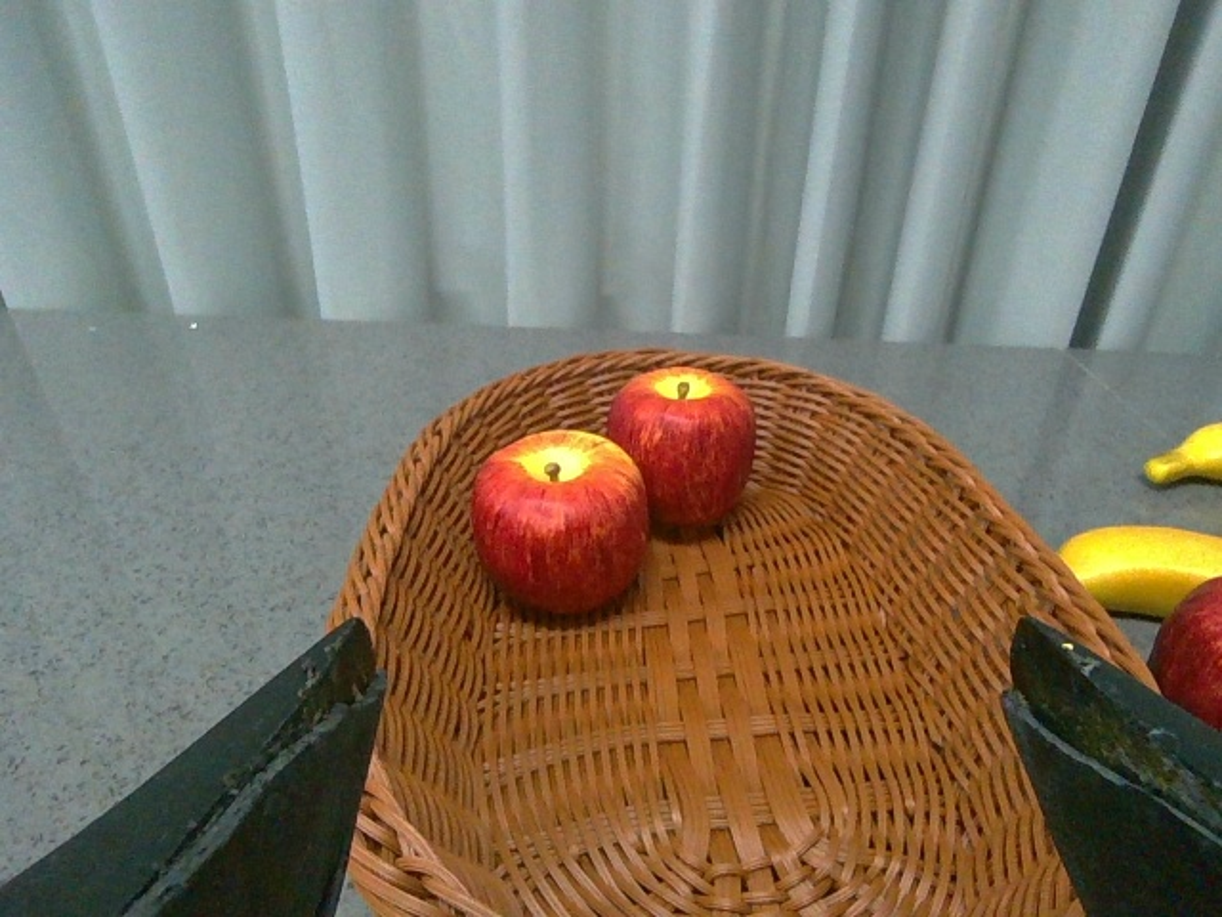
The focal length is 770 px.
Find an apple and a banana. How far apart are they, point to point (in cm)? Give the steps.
Apple: pixel (558, 497), depth ≈ 28.1 cm
Banana: pixel (1138, 568), depth ≈ 32.7 cm
Gap in the image plane ≈ 25.0 cm
Depth gap = 32.7 − 28.1 = 4.6 cm
Straight-line distance = √(gap in the image plane² + depth gap²) = √(25.0² + 4.6²) = 25.4 cm
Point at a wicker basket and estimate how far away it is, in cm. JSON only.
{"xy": [774, 736], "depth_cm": 26.3}
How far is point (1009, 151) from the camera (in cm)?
59.8
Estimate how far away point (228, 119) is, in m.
0.612
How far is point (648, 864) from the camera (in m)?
0.222
